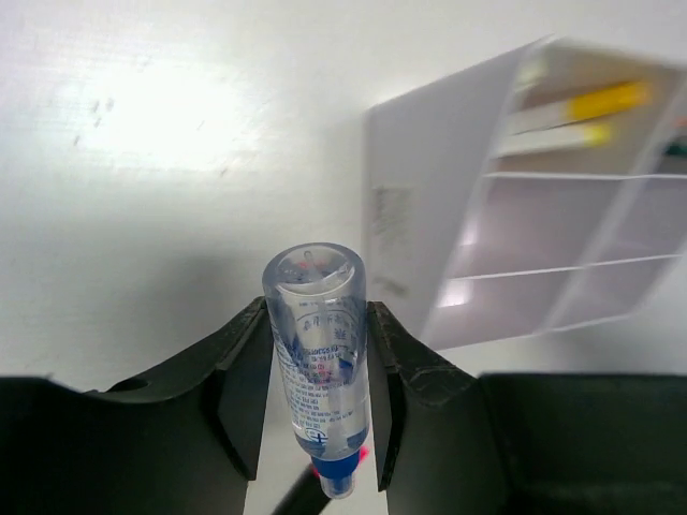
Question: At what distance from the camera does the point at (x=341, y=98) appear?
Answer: 262 mm.

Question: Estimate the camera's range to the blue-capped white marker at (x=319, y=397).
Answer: 146 mm.

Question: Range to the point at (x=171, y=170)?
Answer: 231 mm.

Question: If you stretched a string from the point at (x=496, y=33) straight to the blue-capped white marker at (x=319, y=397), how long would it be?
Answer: 287 mm.

